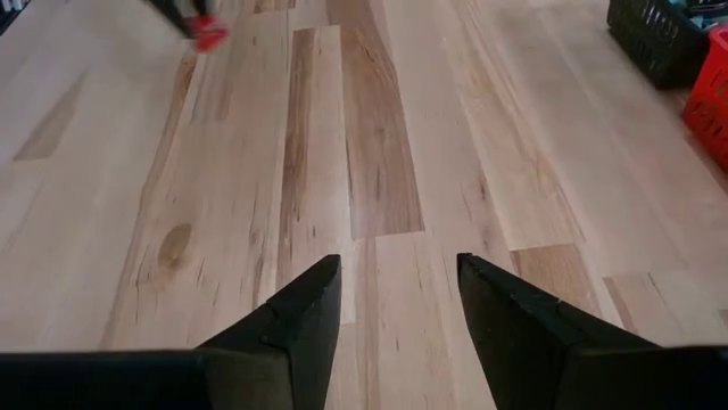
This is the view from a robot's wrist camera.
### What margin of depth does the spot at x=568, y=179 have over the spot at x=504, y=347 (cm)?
15.1

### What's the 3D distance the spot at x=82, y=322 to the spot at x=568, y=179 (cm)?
29.9

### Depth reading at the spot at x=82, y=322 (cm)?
20.7

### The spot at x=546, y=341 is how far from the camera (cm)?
6.4

